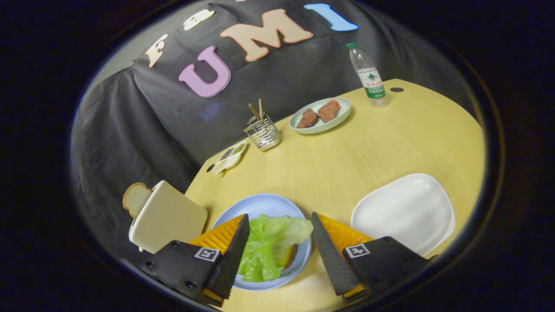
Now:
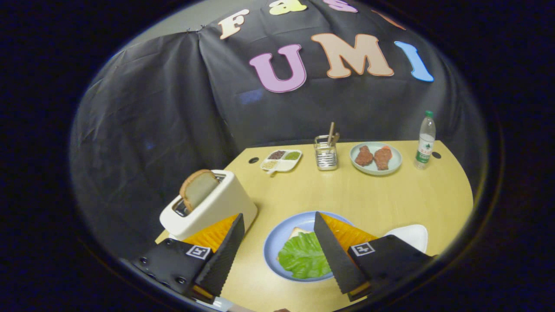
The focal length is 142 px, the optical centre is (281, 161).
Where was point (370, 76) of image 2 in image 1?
[290, 45]
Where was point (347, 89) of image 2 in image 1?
[272, 65]
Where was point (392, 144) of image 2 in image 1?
[339, 96]
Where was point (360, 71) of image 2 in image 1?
[276, 44]
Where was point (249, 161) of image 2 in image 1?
[207, 170]
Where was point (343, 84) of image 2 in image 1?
[266, 63]
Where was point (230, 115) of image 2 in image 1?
[180, 133]
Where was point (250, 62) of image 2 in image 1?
[179, 78]
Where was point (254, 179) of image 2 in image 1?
[208, 185]
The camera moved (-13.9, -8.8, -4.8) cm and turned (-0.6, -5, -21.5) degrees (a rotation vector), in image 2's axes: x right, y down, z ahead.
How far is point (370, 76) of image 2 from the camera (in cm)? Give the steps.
Match in image 1: (290, 45)
Lens distortion: too large to triangulate
Depth ≈ 47.3 cm
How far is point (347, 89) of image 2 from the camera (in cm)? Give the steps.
Match in image 1: (272, 65)
Lens distortion: too large to triangulate
Depth ≈ 57.5 cm
